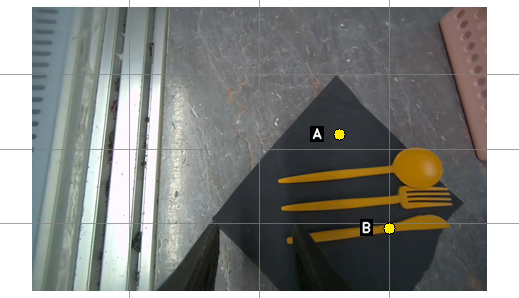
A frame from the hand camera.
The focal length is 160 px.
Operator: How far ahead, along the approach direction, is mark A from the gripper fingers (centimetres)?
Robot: The forward distance from the fingertips along the tool axis to mark A is 10.1cm.
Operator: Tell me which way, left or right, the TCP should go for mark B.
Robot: Horizontally, mark B is offset from the gripper to the right.
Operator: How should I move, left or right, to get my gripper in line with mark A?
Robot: In this image, mark A sits on the gripper's right.
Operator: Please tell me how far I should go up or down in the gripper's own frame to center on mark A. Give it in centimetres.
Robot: In the eye-in-hand camera, the up/down gap between the gripper's aim and mark A is 1.5cm up.
